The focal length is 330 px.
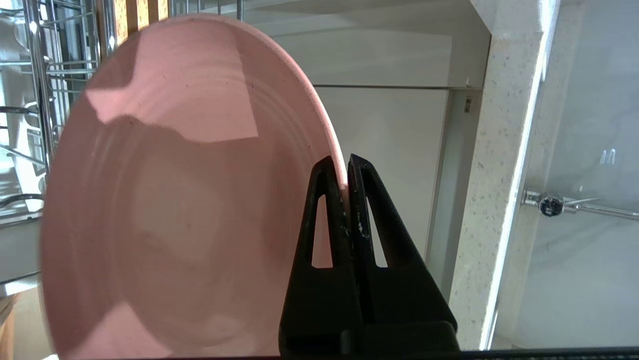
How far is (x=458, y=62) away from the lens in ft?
1.07

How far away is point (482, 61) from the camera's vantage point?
0.31 m

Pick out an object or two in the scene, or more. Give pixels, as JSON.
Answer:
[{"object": "pale-pink plate", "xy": [174, 199]}]
